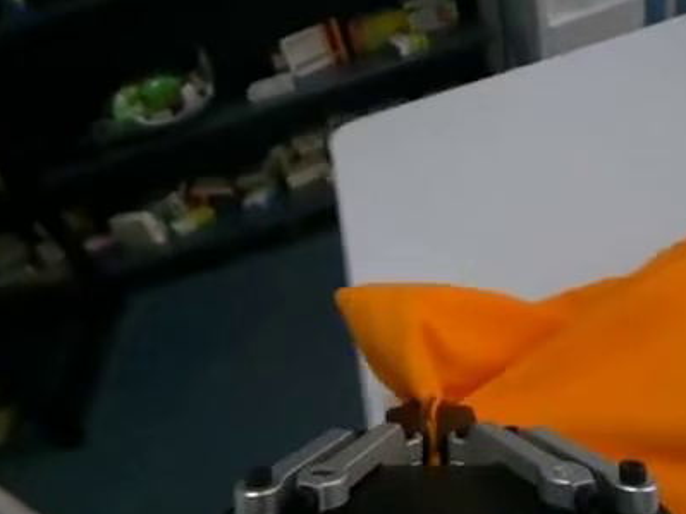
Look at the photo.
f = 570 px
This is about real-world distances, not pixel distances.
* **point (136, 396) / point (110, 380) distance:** 14 centimetres.
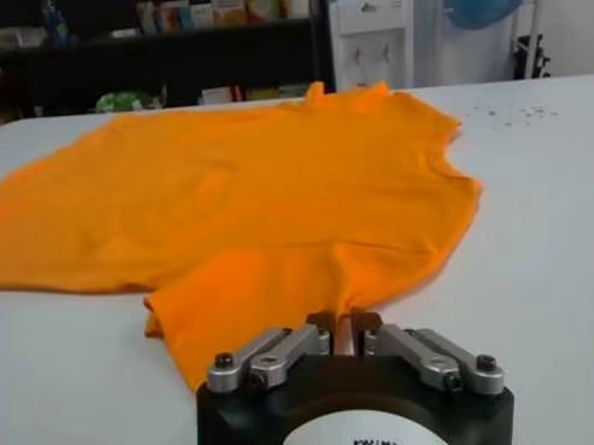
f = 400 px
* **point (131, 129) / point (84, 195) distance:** 22 centimetres.
